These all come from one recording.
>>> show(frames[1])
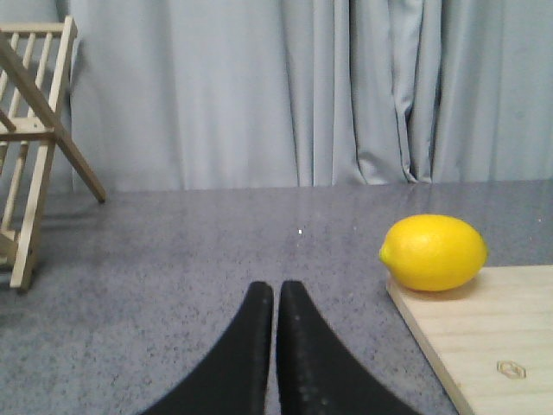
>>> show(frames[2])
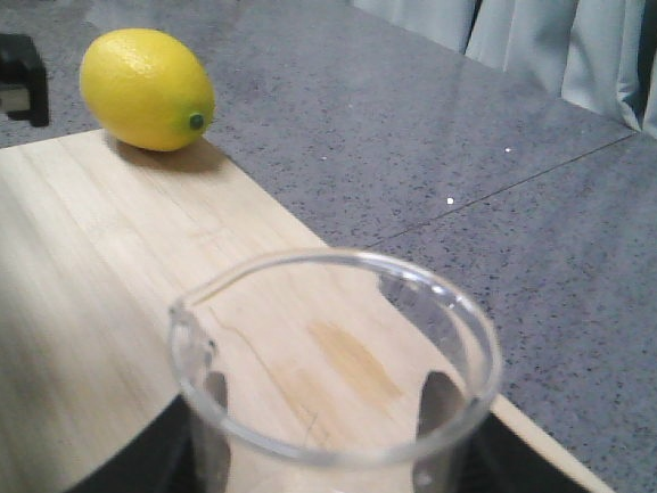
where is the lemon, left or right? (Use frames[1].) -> Right
